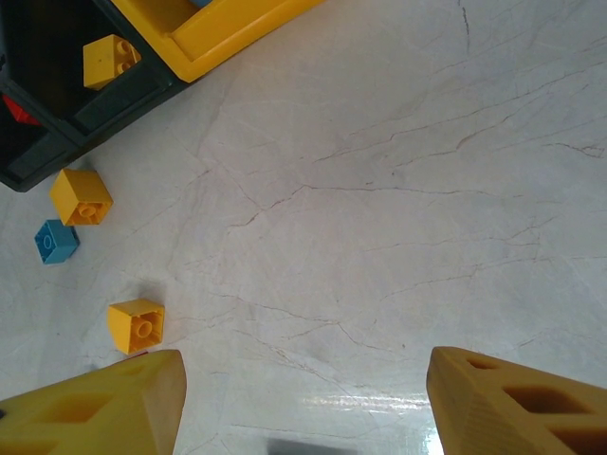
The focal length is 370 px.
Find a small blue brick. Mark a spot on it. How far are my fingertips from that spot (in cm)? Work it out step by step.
Where the fingertips would meet: pixel (305, 369), depth ≈ 9.3 cm
Small blue brick: pixel (58, 240), depth ≈ 34.8 cm
Forward = object depth − fingertip depth = 34.8 − 9.3 = 25.5 cm
Right of the fingertips ≈ -22.8 cm
Down from the fingertips ≈ -2.4 cm
Total distance = √(forward² + right² + down²) = √(25.5² + (-22.8)² + (-2.4)²) = 34.3 cm
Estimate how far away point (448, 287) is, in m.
0.192
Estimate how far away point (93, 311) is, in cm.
35.6
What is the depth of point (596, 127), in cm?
15.9
